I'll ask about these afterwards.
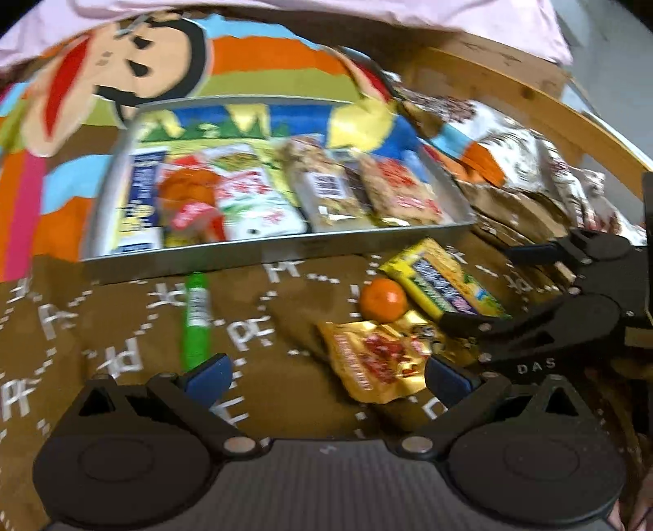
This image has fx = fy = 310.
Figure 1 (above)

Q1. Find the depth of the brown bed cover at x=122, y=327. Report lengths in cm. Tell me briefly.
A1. 16.4 cm, roughly.

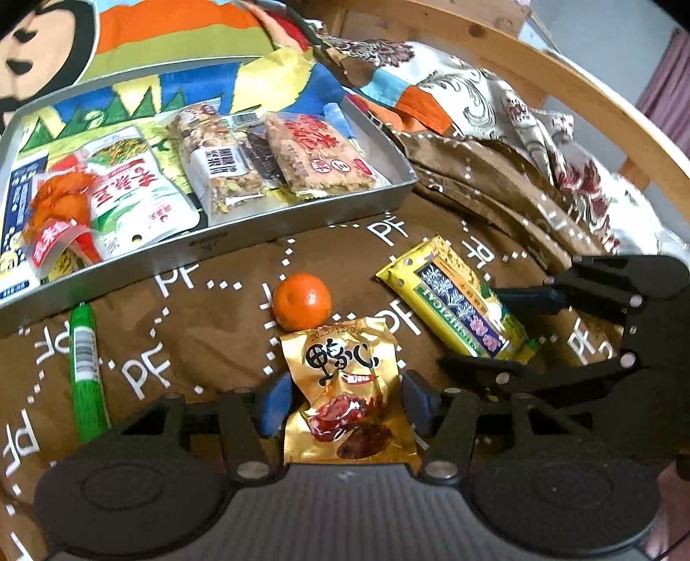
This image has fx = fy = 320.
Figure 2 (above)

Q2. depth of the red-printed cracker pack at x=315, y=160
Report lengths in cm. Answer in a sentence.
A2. The red-printed cracker pack at x=315, y=160 sits about 21.7 cm away.

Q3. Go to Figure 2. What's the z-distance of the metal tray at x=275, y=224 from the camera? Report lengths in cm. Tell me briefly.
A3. Close to 19.1 cm.

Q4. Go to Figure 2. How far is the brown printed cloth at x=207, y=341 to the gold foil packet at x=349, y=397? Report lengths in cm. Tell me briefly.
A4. Around 7.8 cm, point to point.

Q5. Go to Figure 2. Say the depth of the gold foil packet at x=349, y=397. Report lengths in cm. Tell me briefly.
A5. Roughly 14.0 cm from the viewpoint.

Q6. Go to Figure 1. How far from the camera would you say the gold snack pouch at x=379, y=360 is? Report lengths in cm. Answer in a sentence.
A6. It's 17.6 cm away.

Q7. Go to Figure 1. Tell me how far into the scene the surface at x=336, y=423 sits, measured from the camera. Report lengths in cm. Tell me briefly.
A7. Maybe 15.3 cm.

